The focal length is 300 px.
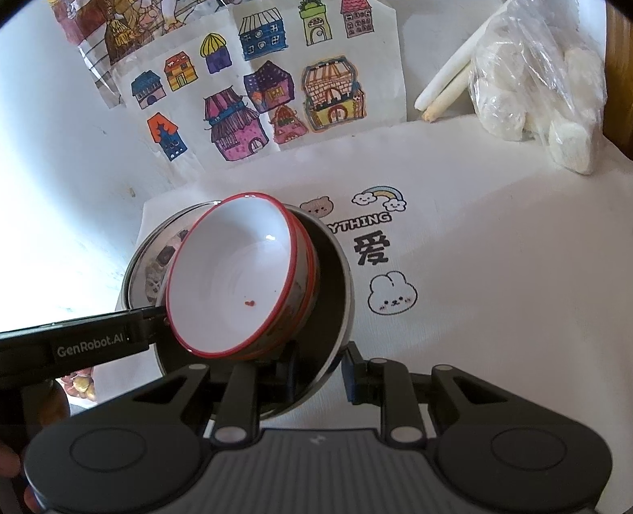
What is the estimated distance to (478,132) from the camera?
0.339 m

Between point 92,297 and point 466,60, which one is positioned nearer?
point 466,60

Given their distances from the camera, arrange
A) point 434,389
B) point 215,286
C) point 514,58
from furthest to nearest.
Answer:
point 514,58 > point 215,286 > point 434,389

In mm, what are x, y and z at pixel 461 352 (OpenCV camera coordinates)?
(105, 67, 191)

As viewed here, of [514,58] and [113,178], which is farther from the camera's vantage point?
[113,178]

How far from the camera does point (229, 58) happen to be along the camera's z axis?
30.4 cm

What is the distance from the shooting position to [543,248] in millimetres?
218

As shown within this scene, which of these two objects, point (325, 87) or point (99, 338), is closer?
point (99, 338)

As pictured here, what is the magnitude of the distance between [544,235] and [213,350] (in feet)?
0.946

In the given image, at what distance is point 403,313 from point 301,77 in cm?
31.2

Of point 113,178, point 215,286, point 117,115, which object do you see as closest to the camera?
point 215,286

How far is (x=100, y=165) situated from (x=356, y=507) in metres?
0.538

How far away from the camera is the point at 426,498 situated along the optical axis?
0.035 meters

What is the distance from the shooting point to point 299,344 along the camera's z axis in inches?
4.76

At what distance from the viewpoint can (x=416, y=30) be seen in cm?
28.8

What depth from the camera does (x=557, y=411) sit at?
0.137 m

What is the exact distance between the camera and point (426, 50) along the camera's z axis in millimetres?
310

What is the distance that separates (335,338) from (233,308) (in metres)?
0.060

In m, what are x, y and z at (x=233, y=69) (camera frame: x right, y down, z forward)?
(-0.106, -0.240, 0.317)

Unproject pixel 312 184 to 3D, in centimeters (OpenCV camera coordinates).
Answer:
(-0.4, -8.6, 35.1)

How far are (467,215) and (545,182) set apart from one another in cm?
12.4

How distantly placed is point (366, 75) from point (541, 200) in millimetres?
264

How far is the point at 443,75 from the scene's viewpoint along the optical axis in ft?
1.080
